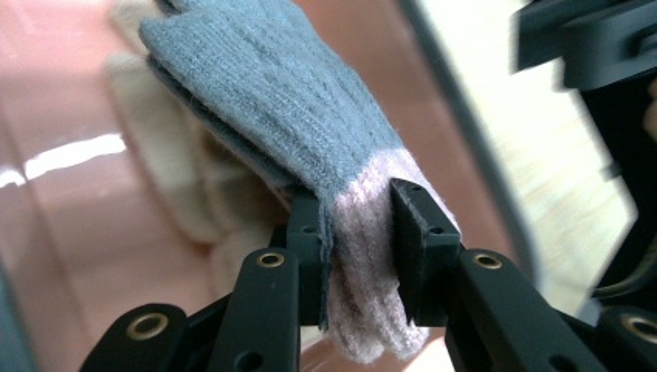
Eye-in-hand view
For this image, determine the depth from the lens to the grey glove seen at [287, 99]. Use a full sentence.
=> In camera coordinates, the grey glove seen at [287, 99] has a depth of 9.6 cm.
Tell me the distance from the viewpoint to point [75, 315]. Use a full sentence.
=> Along the camera's viewing axis, point [75, 315] is 13.2 cm out.
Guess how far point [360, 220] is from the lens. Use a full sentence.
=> Point [360, 220] sits 8.9 cm from the camera.
